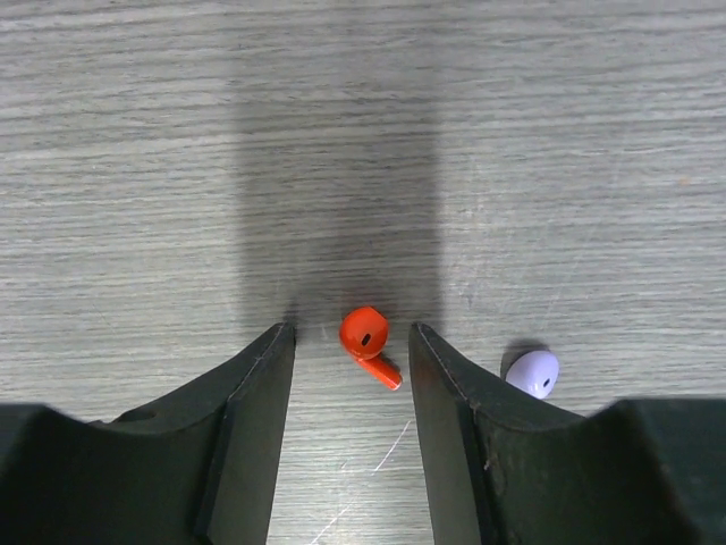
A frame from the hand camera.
From the viewpoint of this photo, pixel (87, 151) is 12.8 cm away.
Comparing how far pixel (319, 340) and pixel (263, 42) are from the camera, the nearer is pixel (263, 42).
The depth at pixel (72, 259) is 14.1 cm.
From where the picture was taken, pixel (496, 261) is about 14.0 cm away.
Looking at pixel (634, 350) and pixel (101, 190), the one further back is pixel (634, 350).
